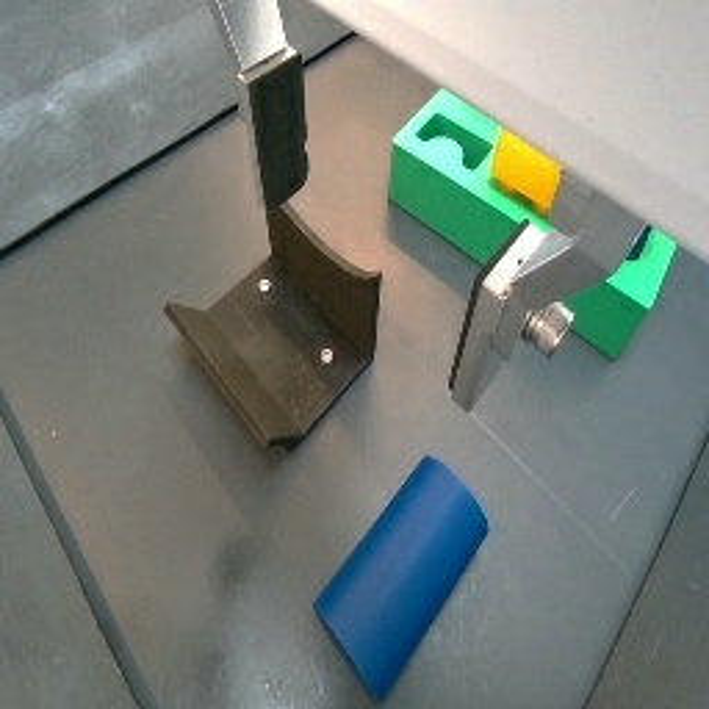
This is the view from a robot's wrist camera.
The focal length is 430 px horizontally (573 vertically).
Input: Quick one: depth of the surface at (588,594), in cm?
Output: 27.0 cm.
Input: depth of the green board near (461,200)
[cm]
Output: 37.2 cm.
Input: Estimate the real-world distance between the green board near (461,200) and the fixture near (281,339). [cm]
Output: 17.8 cm.
Input: is the surface at (394,250) behind the surface at (630,671) depth-wise
(yes/no)
Output: Yes.
Input: So how far is the surface at (186,350) from the surface at (45,455), in cm?
Output: 11.2 cm.
Input: Estimate the camera's range to the fixture near (281,339). [cm]
Output: 34.5 cm.
Input: Report the depth value at the surface at (186,350). [cm]
Output: 34.9 cm.
